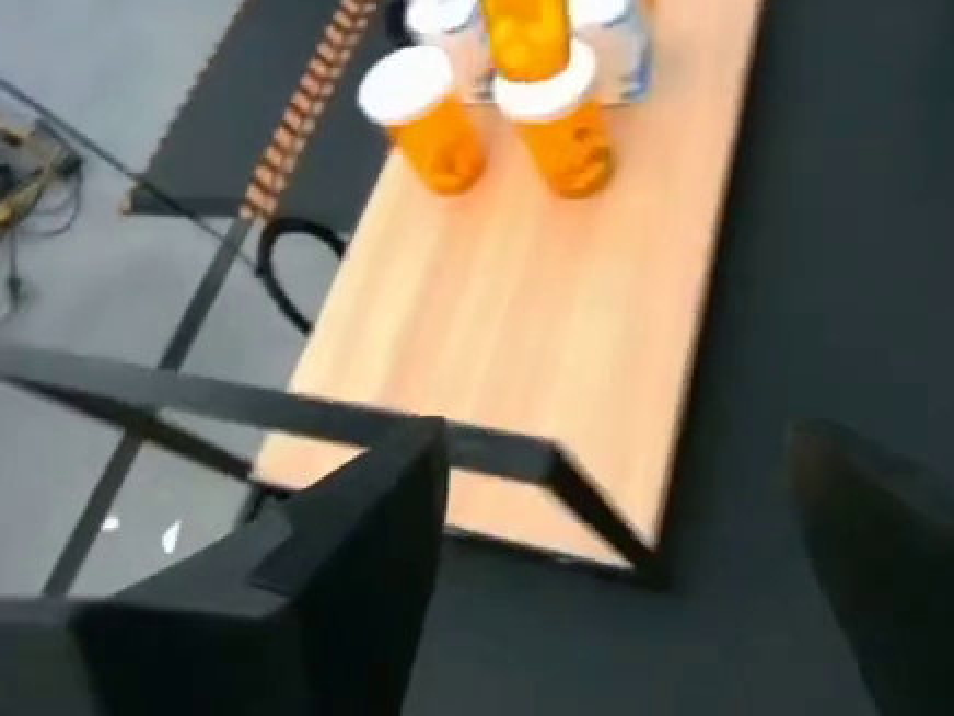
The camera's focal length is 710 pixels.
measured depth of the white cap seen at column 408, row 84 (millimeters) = 340
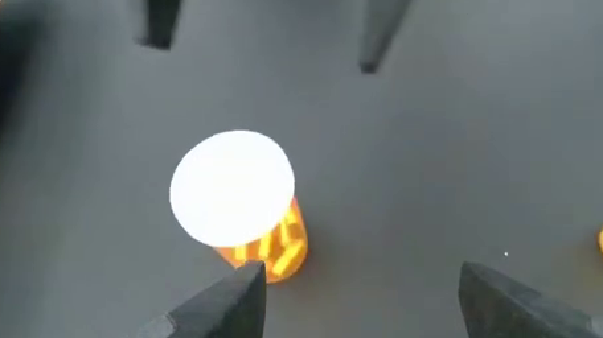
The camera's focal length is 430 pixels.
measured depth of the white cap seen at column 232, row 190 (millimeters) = 155
